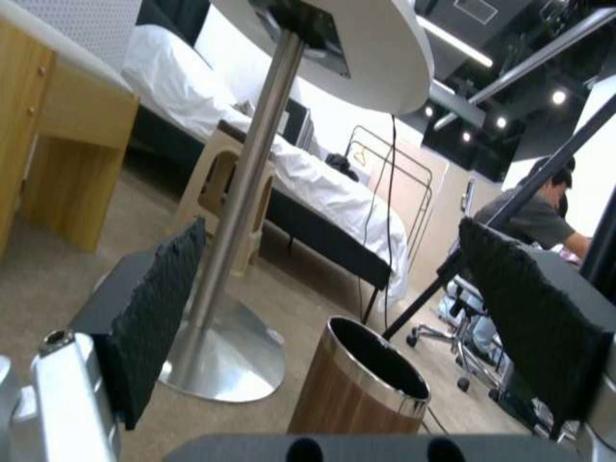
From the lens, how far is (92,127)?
785 mm

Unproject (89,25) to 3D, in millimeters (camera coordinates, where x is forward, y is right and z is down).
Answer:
(1043, -744, -519)

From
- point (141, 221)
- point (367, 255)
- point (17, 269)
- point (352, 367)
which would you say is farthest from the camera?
point (367, 255)

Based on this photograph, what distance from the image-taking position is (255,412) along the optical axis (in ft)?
2.520

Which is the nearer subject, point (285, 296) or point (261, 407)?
point (261, 407)

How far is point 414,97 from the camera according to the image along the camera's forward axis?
0.825 m

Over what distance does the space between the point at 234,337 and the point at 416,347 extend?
56.56 inches

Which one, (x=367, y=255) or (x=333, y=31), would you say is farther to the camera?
(x=367, y=255)

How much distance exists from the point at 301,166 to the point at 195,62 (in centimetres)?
94.1

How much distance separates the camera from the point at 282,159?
188.0 cm

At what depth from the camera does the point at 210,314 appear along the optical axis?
3.102 ft

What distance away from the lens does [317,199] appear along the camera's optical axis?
1.862 meters

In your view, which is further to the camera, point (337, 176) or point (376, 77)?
point (337, 176)

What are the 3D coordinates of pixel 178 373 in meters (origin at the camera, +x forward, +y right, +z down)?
(0.725, -0.306, 0.252)

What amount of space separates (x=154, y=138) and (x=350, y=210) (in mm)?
1332

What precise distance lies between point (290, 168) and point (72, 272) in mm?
1218

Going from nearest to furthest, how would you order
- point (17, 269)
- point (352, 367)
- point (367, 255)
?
1. point (352, 367)
2. point (17, 269)
3. point (367, 255)

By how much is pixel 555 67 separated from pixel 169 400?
22.034ft

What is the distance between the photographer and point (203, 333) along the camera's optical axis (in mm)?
918

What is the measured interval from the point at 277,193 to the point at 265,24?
3.404 feet

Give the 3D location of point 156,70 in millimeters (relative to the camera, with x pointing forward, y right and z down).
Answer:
(1963, -968, -759)

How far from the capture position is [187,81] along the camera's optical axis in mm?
1996

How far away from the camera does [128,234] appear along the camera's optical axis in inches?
48.53
